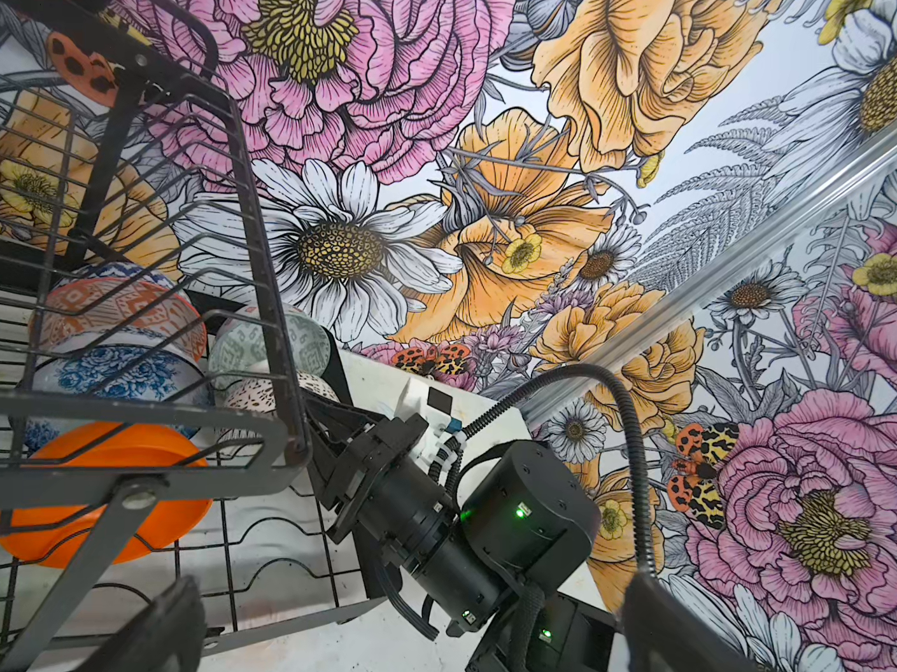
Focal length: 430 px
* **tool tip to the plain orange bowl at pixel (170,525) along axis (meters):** 0.16
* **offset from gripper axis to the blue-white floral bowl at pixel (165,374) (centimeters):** left 18 / down 6
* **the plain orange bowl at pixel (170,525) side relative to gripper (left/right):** left
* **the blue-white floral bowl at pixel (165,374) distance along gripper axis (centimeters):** 20
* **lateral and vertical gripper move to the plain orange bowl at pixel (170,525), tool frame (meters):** left 0.18 / down 0.15
